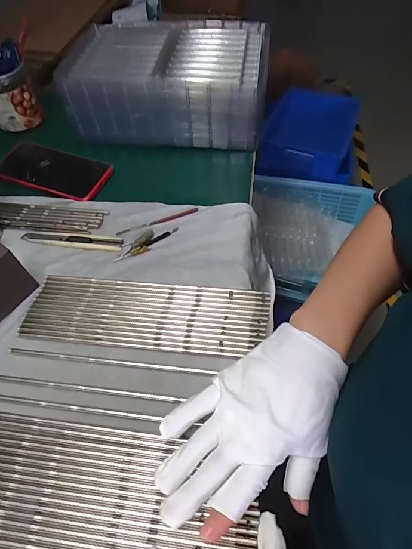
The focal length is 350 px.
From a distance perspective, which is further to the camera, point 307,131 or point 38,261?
point 307,131

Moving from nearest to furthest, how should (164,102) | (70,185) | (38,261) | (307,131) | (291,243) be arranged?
(38,261) < (164,102) < (70,185) < (291,243) < (307,131)

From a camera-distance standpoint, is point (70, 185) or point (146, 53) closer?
point (146, 53)

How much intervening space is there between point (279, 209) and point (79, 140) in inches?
18.97

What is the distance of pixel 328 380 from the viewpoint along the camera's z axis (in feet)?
0.871

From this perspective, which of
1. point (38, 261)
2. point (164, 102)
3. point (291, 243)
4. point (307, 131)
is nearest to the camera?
point (38, 261)

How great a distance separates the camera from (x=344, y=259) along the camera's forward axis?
336 millimetres

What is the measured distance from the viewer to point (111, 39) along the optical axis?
0.503m

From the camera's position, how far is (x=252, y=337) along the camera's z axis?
34.3 cm

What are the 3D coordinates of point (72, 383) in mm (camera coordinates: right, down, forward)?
(-127, 104, 329)

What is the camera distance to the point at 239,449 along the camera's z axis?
261 millimetres

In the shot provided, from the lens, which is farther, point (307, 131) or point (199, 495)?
point (307, 131)

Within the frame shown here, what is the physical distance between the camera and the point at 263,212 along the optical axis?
31.70 inches

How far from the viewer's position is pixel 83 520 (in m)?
0.266

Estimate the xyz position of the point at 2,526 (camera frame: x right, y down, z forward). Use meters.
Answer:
(-0.157, 0.195, 0.267)

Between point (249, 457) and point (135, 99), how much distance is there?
0.433 meters

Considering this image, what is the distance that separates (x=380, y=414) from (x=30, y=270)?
0.371m

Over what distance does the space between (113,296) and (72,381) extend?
9.6 cm

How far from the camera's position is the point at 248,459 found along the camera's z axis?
0.259m

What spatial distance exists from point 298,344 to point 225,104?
1.080ft

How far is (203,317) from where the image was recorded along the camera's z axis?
360 mm

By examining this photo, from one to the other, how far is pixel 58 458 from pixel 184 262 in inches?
8.83

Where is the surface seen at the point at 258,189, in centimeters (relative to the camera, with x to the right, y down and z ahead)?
(12.9, -21.1, 85.7)
